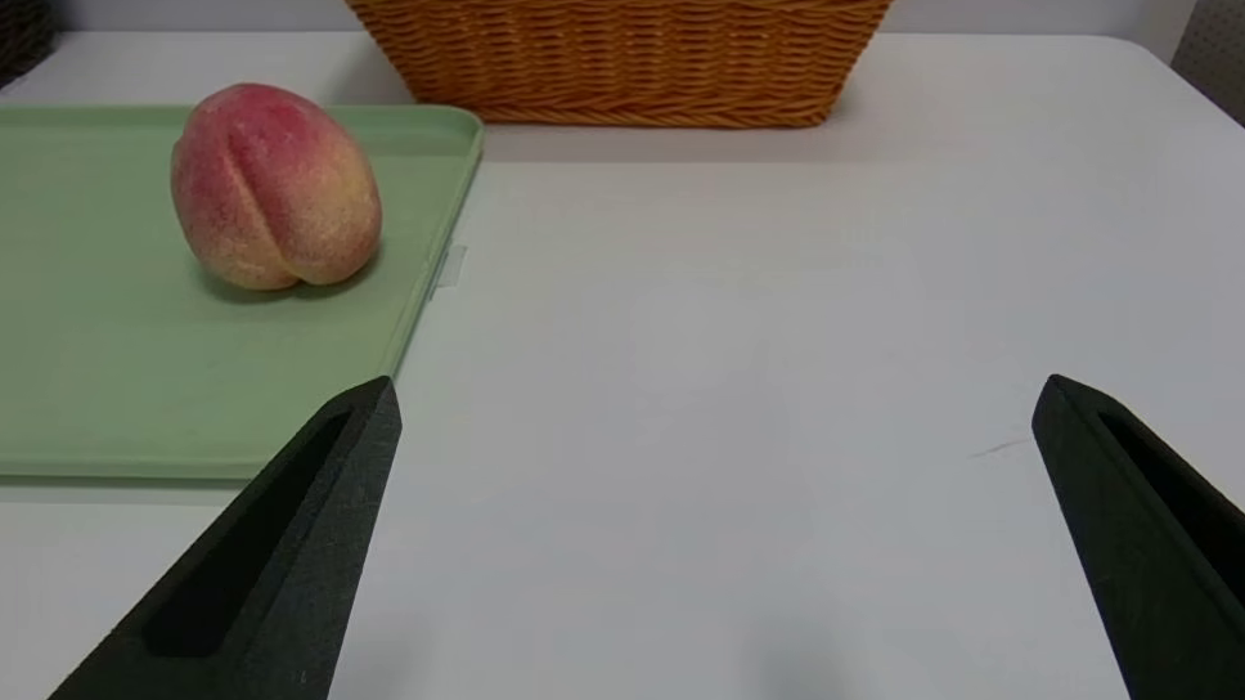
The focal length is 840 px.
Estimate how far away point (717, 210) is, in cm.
38.3
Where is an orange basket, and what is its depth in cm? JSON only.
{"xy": [706, 49], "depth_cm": 40.8}
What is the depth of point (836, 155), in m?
0.426
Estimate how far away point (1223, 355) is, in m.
0.303
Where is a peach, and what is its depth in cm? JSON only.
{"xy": [272, 171], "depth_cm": 28.5}
